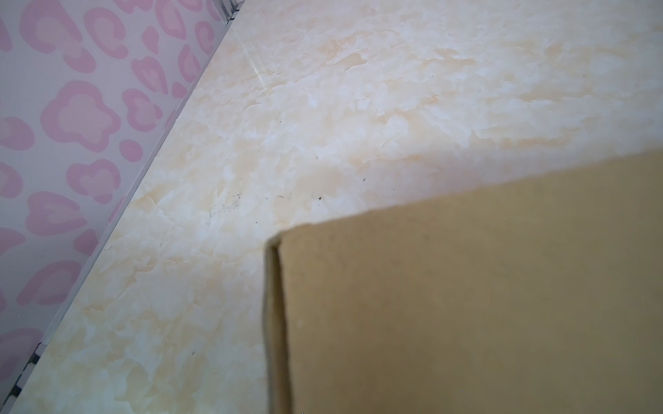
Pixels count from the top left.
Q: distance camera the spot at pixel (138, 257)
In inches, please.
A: approx. 10.4 inches
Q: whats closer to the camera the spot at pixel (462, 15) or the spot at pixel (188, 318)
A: the spot at pixel (188, 318)
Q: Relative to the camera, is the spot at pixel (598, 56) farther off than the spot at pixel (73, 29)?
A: no
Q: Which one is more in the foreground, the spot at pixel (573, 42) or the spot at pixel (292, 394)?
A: the spot at pixel (292, 394)
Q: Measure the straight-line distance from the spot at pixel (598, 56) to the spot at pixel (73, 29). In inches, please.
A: approx. 24.2 inches
